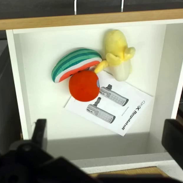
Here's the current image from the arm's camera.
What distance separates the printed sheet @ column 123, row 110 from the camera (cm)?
That's 64.0 cm.
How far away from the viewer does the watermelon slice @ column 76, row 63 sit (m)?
That's 0.512 m.
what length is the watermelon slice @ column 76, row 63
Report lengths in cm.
Around 12.5 cm, longest side.
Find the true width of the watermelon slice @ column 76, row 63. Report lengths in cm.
Maybe 4.9 cm.
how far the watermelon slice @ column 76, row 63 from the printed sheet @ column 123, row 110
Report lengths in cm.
22.8 cm or so.
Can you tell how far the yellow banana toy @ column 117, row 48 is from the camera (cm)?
50.5 cm, roughly.
